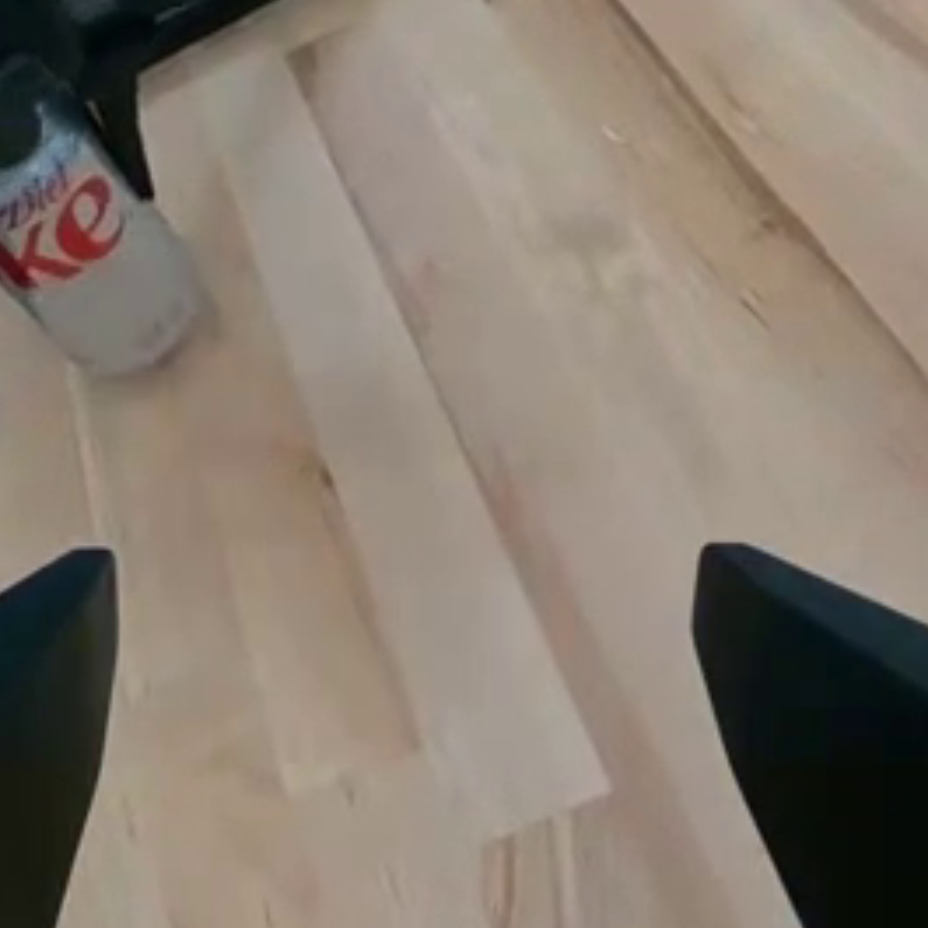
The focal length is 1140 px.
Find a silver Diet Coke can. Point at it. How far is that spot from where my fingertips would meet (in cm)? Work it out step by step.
Where the fingertips would meet: at (423, 588), depth ≈ 10.9 cm
Silver Diet Coke can: at (61, 250), depth ≈ 39.6 cm
Forward = object depth - fingertip depth = 39.6 - 10.9 = 28.7 cm
Right of the fingertips ≈ -9.8 cm
Down from the fingertips ≈ -6.9 cm
Distance = sqrt(forward^2 + right^2 + down^2) = sqrt(28.7^2 + (-9.8)^2 + (-6.9)^2) = 31.1 cm
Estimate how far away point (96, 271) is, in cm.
41.0
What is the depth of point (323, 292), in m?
0.453
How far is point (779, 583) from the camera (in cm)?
9.4
